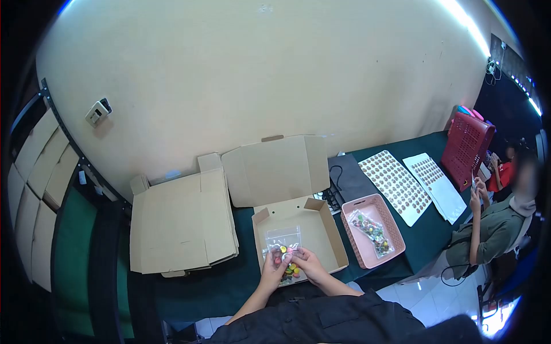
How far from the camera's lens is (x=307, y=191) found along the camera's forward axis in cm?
86.2

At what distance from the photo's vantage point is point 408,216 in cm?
71.2

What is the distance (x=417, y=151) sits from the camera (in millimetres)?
1036

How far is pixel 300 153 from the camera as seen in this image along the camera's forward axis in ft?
2.710

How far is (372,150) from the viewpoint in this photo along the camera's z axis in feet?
3.408

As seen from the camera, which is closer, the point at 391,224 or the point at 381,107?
the point at 391,224

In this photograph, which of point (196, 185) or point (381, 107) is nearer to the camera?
point (196, 185)

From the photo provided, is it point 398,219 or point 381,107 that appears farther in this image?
point 381,107

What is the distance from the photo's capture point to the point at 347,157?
3.233ft

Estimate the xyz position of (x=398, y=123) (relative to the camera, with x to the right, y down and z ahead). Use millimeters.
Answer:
(779, -334, 911)

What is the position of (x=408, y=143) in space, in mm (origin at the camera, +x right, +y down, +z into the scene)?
(998, -239, 1069)

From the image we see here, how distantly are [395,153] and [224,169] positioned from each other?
1098 mm

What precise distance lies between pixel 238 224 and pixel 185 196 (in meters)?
0.279

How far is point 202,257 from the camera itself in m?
0.480

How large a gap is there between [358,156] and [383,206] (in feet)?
1.204

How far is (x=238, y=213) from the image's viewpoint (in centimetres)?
81.3

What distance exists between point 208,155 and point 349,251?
0.750 metres

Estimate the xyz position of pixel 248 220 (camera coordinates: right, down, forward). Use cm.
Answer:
(-14.0, 21.8, 80.1)

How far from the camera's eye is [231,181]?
79.0 centimetres

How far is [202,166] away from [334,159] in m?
0.701

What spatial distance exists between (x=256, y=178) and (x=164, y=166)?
46.1 centimetres
